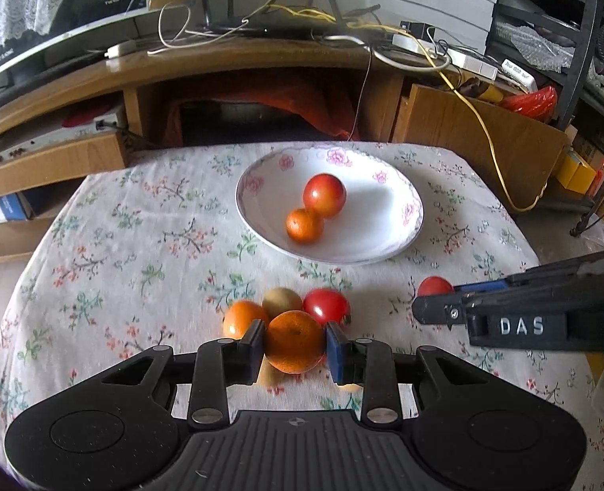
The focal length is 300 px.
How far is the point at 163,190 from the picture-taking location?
323 millimetres

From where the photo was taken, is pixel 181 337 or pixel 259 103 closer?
pixel 181 337

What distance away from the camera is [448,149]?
1.458ft

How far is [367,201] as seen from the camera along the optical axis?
0.317 m

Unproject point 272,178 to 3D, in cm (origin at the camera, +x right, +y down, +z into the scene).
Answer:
(-3.2, -7.3, 31.8)

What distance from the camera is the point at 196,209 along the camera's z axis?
302 mm

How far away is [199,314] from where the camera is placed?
218 millimetres

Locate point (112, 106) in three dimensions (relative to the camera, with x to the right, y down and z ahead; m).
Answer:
(-0.284, -0.215, 0.348)

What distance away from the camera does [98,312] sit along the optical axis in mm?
201

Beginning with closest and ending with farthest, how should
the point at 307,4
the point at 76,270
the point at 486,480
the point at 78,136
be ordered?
the point at 486,480 → the point at 76,270 → the point at 78,136 → the point at 307,4

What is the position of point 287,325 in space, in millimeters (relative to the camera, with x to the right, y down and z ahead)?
(-7, 38, 136)

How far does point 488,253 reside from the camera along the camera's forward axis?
281 millimetres

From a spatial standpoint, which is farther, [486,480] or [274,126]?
[274,126]

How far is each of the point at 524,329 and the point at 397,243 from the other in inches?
6.70

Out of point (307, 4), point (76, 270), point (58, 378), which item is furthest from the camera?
point (307, 4)

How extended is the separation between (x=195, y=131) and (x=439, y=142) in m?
0.400

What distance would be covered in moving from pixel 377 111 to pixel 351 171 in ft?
0.834

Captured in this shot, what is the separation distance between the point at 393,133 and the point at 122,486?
1.906 feet

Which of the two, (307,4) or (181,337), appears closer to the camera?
(181,337)

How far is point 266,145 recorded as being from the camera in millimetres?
405

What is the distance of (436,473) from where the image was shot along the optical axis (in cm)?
4.0

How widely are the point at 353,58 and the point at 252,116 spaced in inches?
7.70

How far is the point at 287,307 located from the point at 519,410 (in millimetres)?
170
